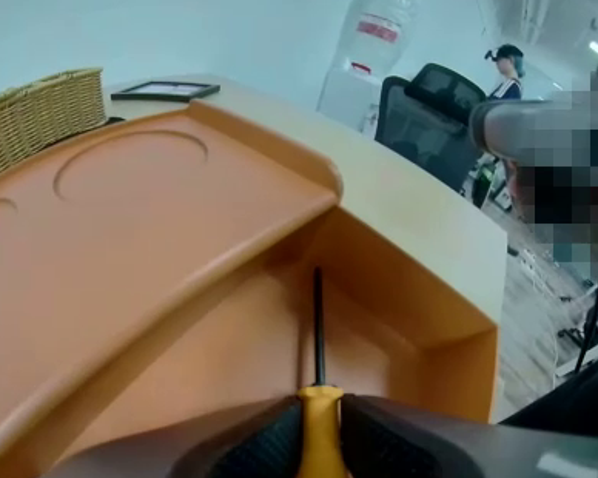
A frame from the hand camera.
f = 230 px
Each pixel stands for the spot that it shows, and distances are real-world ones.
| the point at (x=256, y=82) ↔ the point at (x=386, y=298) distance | 41.1 inches |
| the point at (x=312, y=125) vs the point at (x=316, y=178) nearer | the point at (x=316, y=178) |
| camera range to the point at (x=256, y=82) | 35.1 inches |
